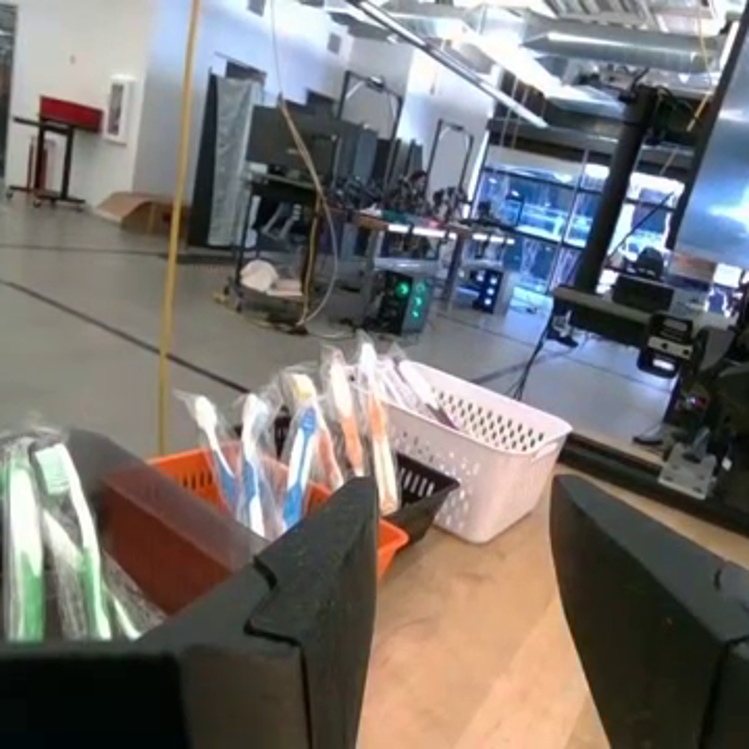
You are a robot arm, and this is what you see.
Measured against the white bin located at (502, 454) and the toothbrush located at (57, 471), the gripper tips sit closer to the toothbrush.
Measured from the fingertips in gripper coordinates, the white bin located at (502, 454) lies 6.6 cm right, 16.8 cm down and 35.8 cm forward.
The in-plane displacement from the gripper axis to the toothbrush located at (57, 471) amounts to 18.2 cm left and 10.2 cm down.
